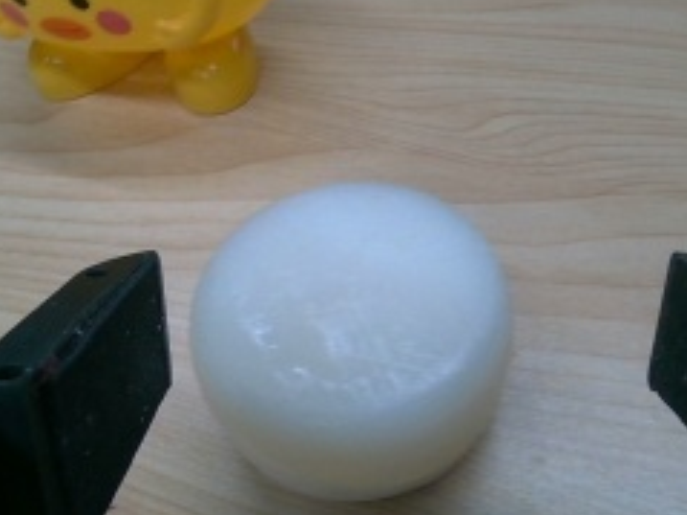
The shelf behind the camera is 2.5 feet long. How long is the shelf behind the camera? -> The shelf behind the camera is 2.5 feet long.
How far should the jaws open to grab the object seen at 352,338, in inches? Format: JSON -> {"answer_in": 2.5}
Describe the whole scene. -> A smooth white rounded object with a flattish top sits on a light wood-grain surface, between two dark gripper fingers. Behind it, at the top left, is part of a shiny yellow figure with pink cheeks and stubby feet.
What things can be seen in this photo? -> White rounded object, yellow figure, dark gripper fingers, wood-grain surface
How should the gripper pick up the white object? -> Close gently on its sides
